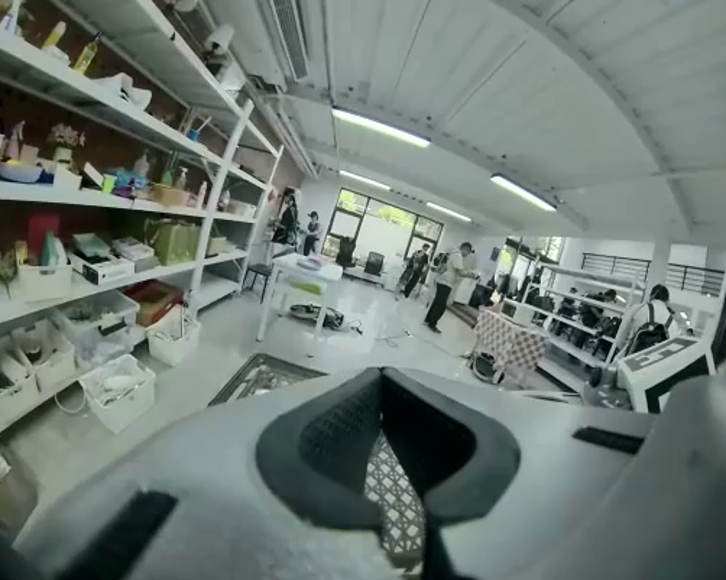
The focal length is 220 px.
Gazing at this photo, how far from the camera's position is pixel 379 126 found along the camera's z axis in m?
2.06

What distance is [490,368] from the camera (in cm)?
249.4

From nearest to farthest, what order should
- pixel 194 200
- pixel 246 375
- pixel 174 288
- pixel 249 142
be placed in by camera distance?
pixel 246 375 → pixel 194 200 → pixel 174 288 → pixel 249 142

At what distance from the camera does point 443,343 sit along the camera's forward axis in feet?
10.76

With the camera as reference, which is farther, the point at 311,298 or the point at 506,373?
the point at 506,373

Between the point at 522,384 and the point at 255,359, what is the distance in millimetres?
3104

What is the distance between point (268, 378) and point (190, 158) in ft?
7.11

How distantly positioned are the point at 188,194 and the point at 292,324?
170.4cm

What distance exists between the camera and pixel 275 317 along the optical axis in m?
2.49

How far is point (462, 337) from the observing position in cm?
379.5

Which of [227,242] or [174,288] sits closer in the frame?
[174,288]

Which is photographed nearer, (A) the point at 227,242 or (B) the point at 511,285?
(A) the point at 227,242

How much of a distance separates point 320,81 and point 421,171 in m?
2.51

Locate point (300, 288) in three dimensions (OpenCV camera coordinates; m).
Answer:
(-0.570, -0.008, 1.959)

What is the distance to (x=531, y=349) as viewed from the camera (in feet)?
7.21

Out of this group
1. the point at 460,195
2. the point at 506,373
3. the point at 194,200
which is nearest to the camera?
the point at 194,200

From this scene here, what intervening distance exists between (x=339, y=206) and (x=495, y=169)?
10.518 feet

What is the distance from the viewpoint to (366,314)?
3596mm

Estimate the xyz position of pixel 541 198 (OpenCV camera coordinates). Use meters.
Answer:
(2.414, -1.180, 2.248)

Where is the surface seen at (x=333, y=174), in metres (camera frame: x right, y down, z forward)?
(-0.696, -2.579, 4.465)

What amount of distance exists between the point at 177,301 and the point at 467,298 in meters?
5.47

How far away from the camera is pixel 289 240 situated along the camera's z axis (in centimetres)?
324.8

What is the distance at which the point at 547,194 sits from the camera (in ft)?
8.38
